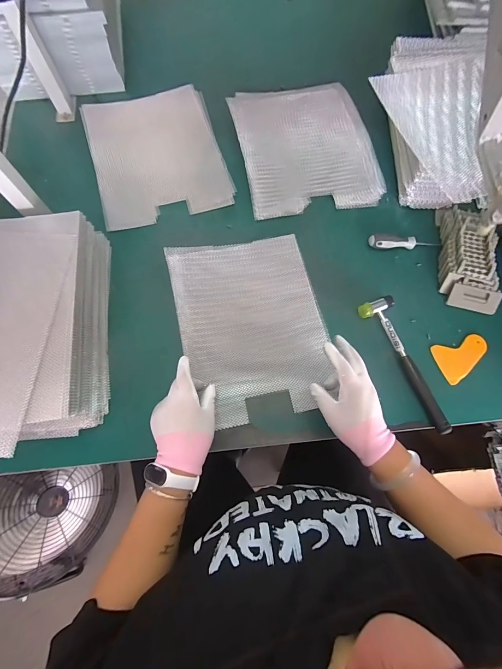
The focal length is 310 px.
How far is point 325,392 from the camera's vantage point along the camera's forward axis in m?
0.466

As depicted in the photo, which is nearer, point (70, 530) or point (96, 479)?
point (70, 530)

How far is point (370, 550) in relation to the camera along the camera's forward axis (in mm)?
271

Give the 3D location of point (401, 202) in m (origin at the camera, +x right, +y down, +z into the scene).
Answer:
(0.309, -0.270, 0.633)

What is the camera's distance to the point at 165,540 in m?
0.381

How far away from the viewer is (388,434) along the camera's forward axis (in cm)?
42.8

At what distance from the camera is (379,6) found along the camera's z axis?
0.810 m

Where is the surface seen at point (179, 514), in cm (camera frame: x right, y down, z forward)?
(-9.3, 23.5, 39.5)

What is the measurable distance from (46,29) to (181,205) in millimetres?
404

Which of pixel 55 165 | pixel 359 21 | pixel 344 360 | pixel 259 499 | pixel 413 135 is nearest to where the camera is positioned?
pixel 259 499

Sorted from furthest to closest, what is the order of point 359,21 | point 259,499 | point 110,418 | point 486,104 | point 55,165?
point 359,21 → point 55,165 → point 110,418 → point 259,499 → point 486,104

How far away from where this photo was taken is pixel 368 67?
88.1cm

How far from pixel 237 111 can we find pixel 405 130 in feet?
1.106

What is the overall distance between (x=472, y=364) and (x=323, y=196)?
420mm

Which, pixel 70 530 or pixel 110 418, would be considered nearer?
pixel 110 418

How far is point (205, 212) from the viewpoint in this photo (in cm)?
62.5

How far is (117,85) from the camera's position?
699mm

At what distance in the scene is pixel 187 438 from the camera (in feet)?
1.390

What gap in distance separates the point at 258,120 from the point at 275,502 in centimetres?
70.7

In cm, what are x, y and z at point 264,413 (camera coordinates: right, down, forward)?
(2.2, 13.0, 50.3)

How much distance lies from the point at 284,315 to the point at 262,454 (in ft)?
2.331

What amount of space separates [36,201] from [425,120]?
72.2cm

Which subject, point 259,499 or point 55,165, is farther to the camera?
point 55,165
